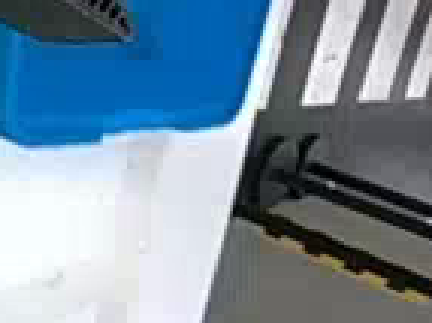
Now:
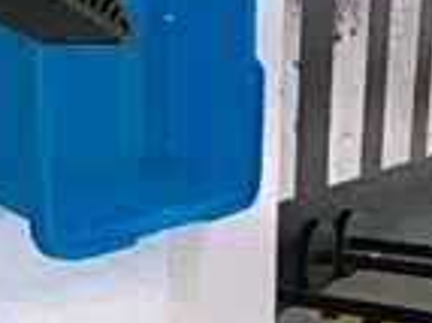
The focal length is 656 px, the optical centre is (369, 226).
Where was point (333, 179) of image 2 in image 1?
[308, 100]
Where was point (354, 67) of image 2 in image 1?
out of view
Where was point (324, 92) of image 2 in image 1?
[320, 9]
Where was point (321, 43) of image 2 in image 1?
out of view
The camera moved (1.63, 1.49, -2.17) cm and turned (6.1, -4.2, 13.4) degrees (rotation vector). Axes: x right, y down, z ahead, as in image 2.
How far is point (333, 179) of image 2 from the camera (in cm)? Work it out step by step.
Same point in image 1: (308, 100)
Lens distortion: small
Corrected for the turn = (308, 100) rotated by (-6.1, 4.2, -13.4) degrees = (337, 183)
Parallax in x = 337 - 333 = 4 px, too small to triangulate
Depth ≈ 293.0 cm
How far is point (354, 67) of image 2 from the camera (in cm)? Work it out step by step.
Same point in image 1: out of view, so can't triangulate
Depth ≈ 298.5 cm
